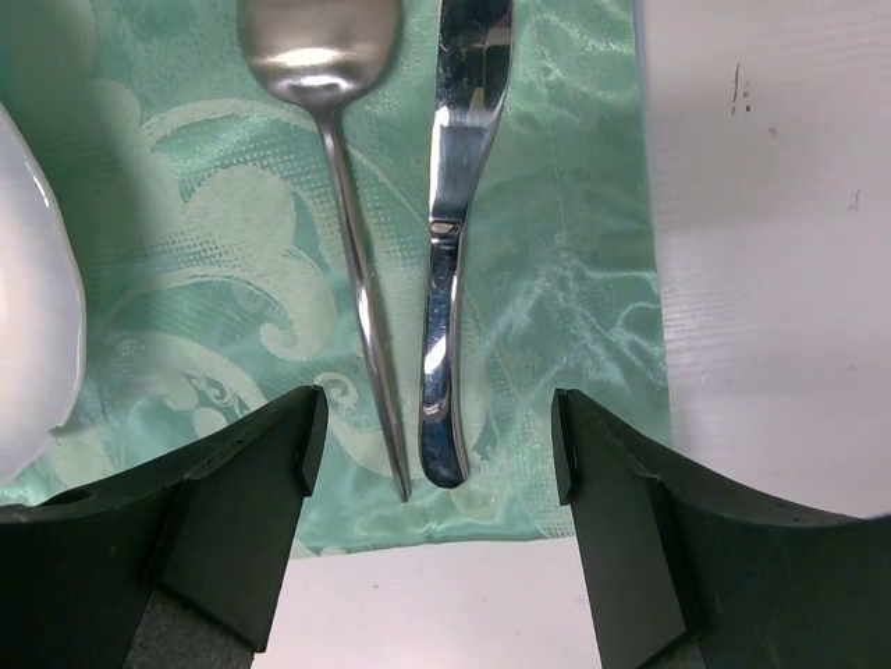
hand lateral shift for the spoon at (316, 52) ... 0.037 m to the left.
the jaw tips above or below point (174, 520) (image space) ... Above.
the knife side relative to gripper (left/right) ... Right.
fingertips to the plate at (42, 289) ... 0.132 m.
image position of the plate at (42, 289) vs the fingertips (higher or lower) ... Higher.
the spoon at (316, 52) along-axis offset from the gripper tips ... 0.086 m.
